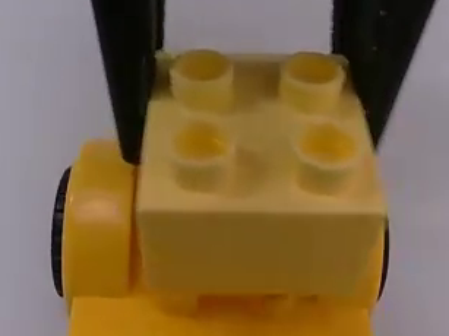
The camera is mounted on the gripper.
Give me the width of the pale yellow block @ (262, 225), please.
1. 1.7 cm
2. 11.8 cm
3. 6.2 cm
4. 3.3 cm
4
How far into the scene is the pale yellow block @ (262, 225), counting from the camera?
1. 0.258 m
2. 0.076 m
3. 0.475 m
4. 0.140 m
2
